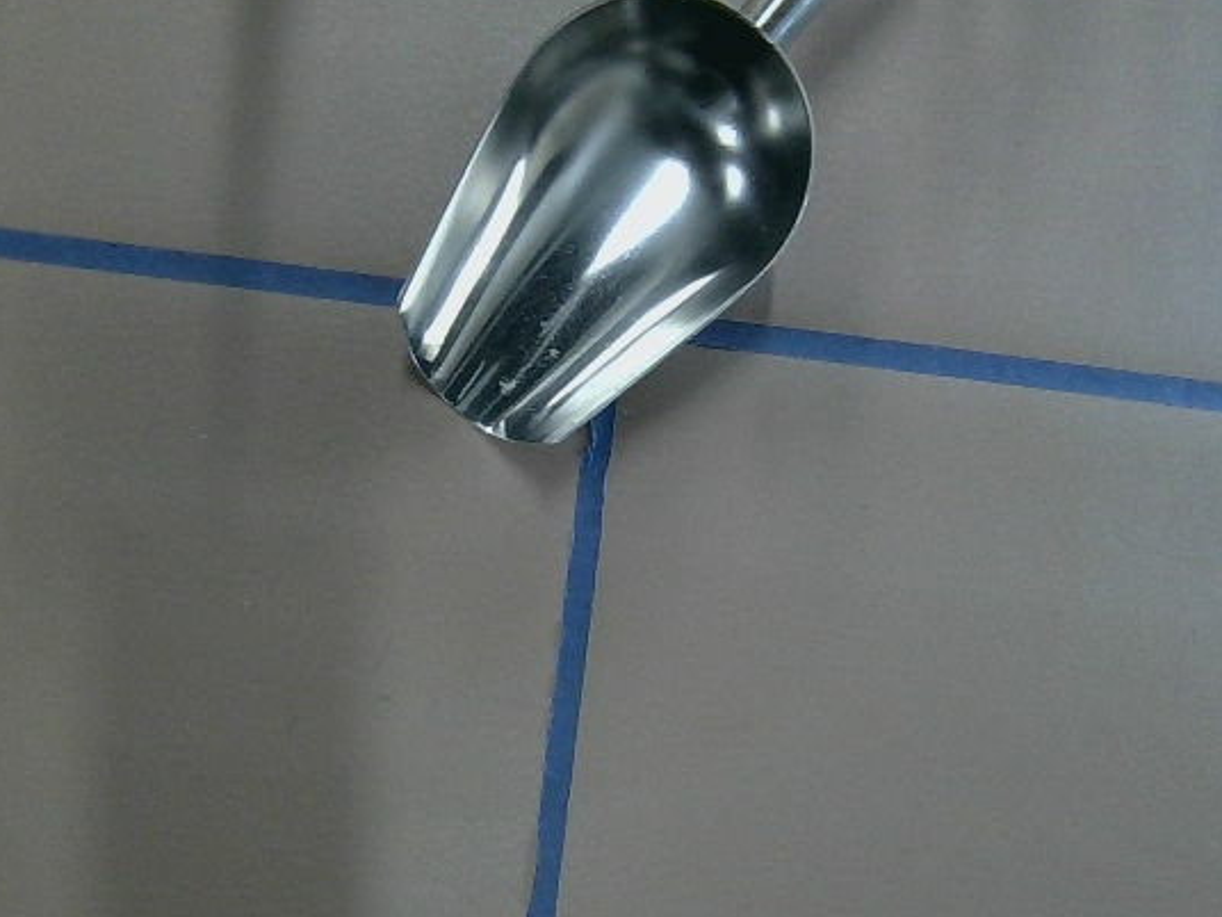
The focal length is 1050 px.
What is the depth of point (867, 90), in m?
0.366
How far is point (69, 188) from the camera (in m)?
0.353
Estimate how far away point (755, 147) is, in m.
0.334
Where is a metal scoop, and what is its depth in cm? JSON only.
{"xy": [630, 190], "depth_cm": 34.0}
